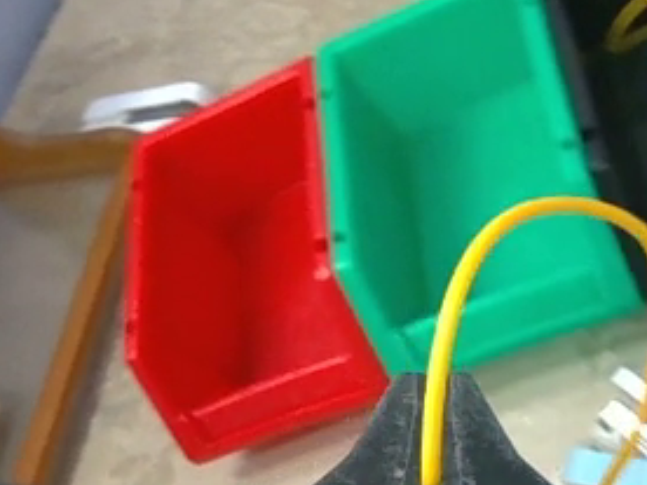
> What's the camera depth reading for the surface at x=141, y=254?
The camera is 54 cm from the surface at x=141, y=254.
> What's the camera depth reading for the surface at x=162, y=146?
The camera is 58 cm from the surface at x=162, y=146.
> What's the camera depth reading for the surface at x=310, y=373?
The camera is 48 cm from the surface at x=310, y=373.
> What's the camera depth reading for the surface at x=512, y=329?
The camera is 44 cm from the surface at x=512, y=329.
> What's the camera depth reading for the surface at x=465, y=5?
The camera is 51 cm from the surface at x=465, y=5.
